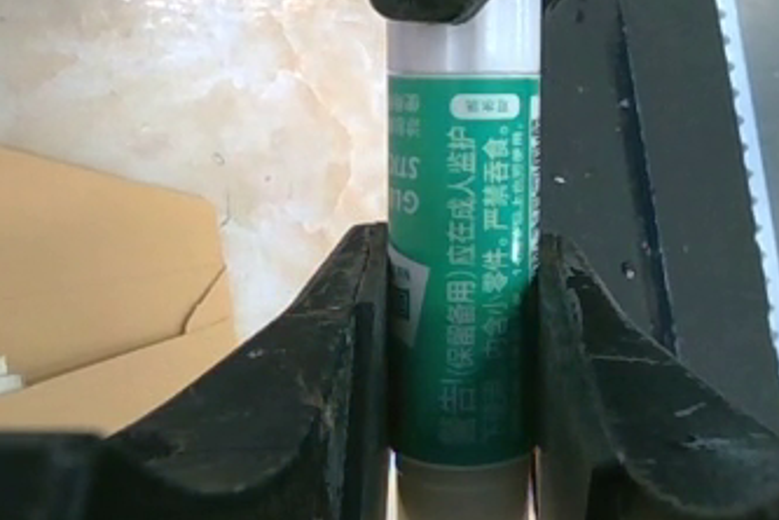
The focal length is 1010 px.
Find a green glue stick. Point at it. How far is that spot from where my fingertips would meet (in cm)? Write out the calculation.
Where the fingertips would meet: pixel (460, 263), depth ≈ 14.9 cm
Green glue stick: pixel (462, 66), depth ≈ 11.9 cm
Forward = object depth − fingertip depth = 11.9 − 14.9 = -3.0 cm
Right of the fingertips ≈ 0.0 cm
Down from the fingertips ≈ -2.7 cm
Distance = √(forward² + right² + down²) = √((-3.0)² + 0.0² + (-2.7)²) = 4.0 cm
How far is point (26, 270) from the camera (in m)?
0.261
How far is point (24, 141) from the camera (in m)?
0.267
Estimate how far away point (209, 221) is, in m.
0.288
